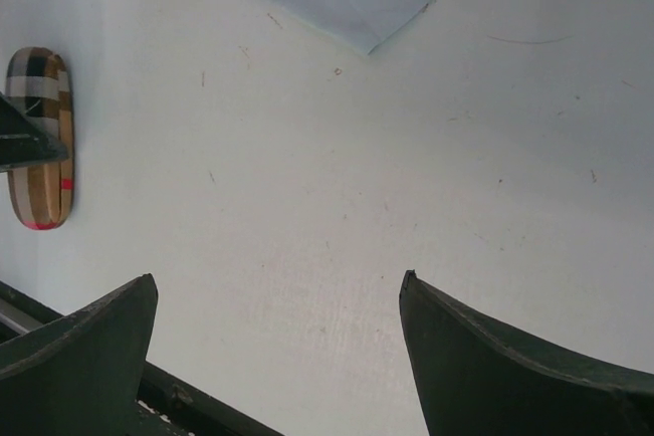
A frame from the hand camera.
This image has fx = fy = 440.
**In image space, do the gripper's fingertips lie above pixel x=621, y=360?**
yes

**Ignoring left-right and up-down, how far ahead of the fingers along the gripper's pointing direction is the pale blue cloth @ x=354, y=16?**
roughly 17.6 centimeters

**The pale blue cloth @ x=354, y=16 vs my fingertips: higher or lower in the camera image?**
higher

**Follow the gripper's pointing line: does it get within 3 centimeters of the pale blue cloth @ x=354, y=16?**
no

